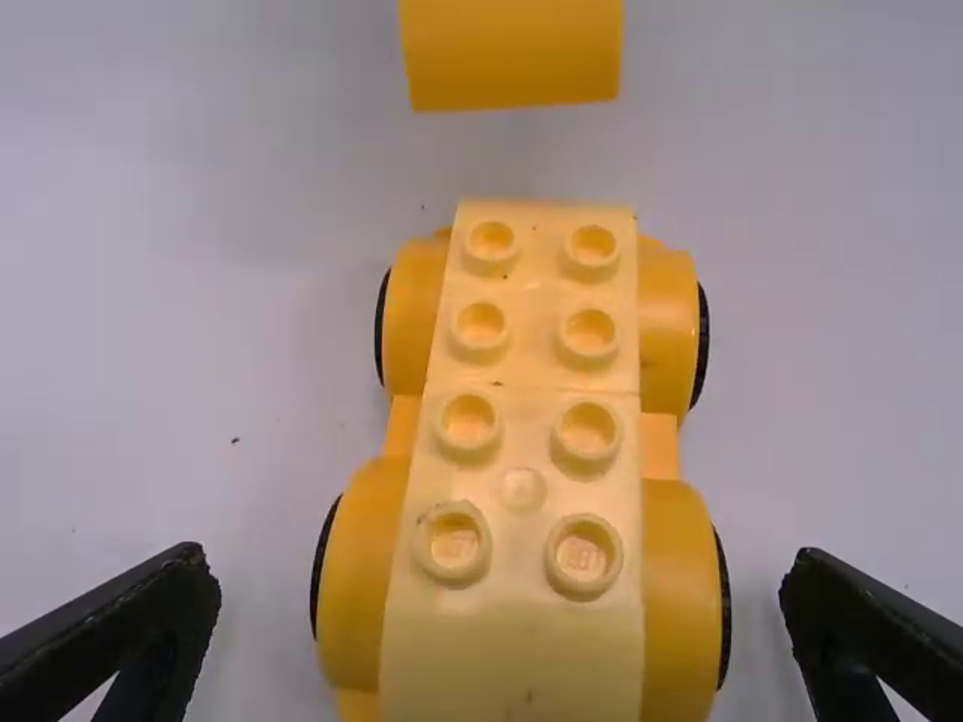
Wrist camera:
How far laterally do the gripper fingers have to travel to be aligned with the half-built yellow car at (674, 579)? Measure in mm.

Right by 23 millimetres.

